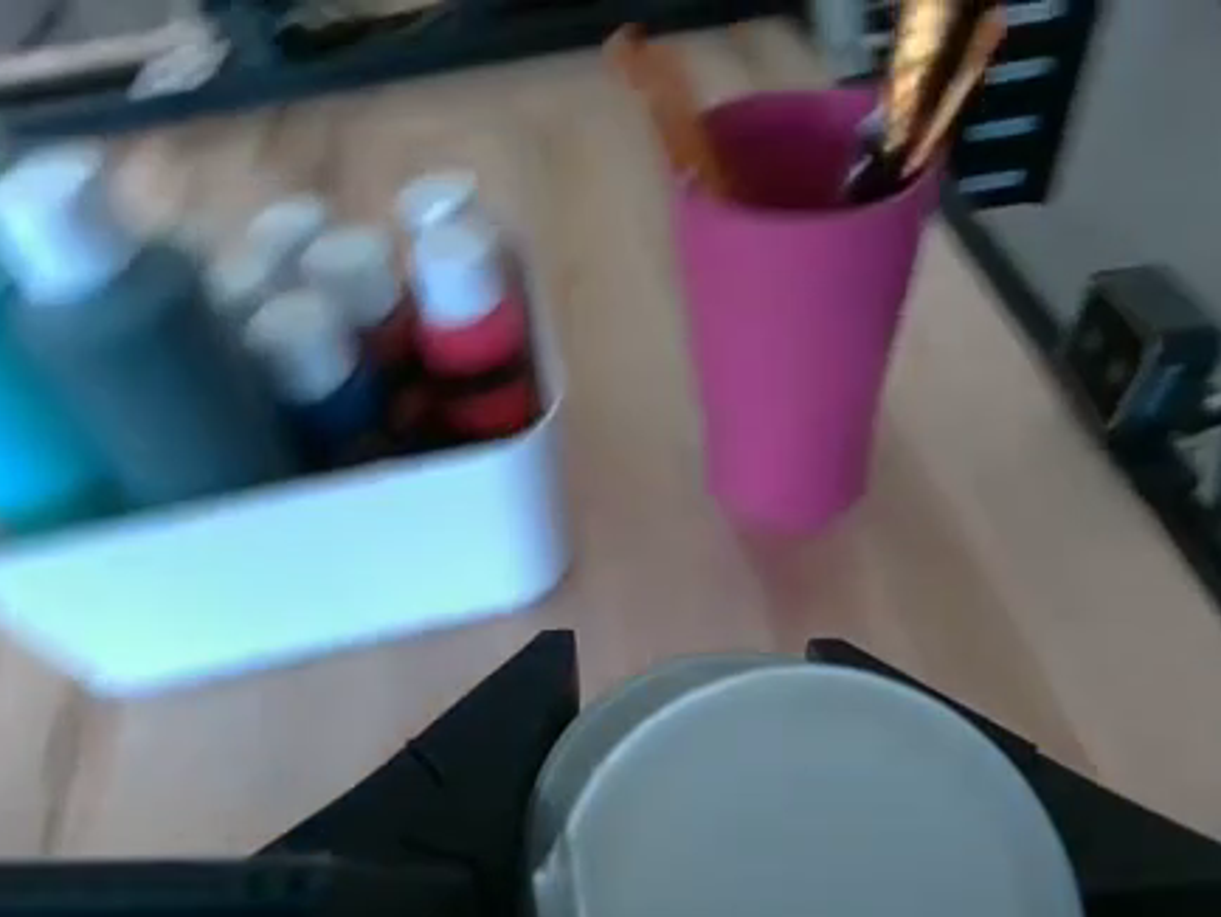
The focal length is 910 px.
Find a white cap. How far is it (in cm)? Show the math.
Pixel: (60, 240)
Edge pixels: (23, 157), (91, 293)
Apparent size = √((91 - 23)² + (293 - 157)²) = 152 px
True size ≈ 3.7 cm
Depth = focal length · true size / apparent size = 910 · 3.7 / 152 = 22.2 cm
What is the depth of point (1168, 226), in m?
1.789
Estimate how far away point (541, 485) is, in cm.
27.3
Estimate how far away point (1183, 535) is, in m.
0.306
